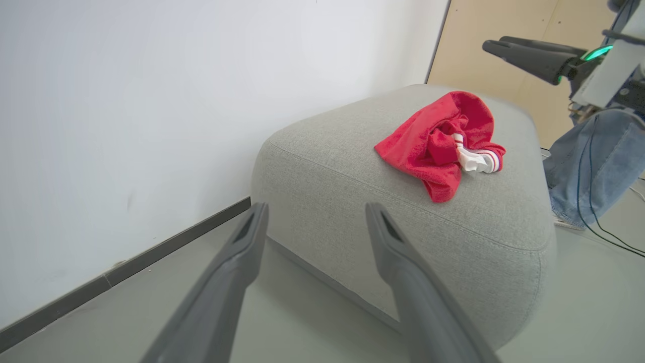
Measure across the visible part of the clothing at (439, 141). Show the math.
Physical size ≈ 12.8 cm
Edge pixels: (420, 110), (461, 178)
Size in pixels = √((461 - 420)² + (178 - 110)²) = 79 px
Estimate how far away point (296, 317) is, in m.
0.566
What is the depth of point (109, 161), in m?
0.478
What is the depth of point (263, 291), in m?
0.617
